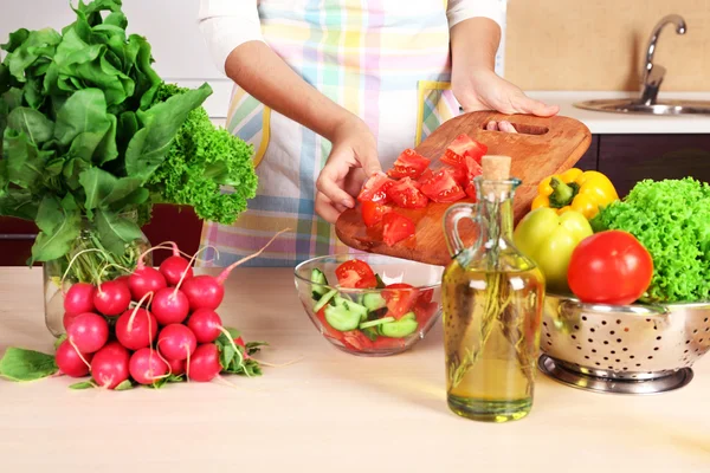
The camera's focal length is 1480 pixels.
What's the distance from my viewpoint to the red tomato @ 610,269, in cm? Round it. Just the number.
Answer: 121
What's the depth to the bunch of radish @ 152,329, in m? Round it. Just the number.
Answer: 1.26
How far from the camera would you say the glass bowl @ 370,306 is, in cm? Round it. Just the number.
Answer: 131
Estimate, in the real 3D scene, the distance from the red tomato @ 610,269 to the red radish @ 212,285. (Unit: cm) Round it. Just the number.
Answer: 35
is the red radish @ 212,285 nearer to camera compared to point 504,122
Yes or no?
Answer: yes
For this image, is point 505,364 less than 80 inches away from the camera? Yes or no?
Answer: yes
